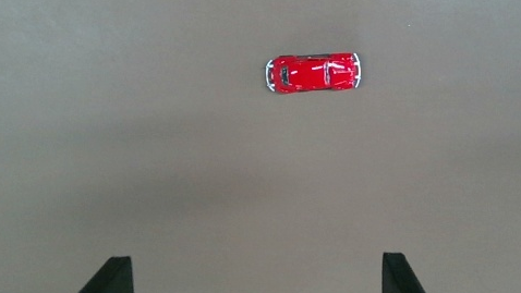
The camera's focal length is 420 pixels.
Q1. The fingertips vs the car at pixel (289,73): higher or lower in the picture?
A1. lower

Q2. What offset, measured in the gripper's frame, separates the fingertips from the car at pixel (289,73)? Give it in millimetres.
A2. 13 right, 67 up, 356 forward

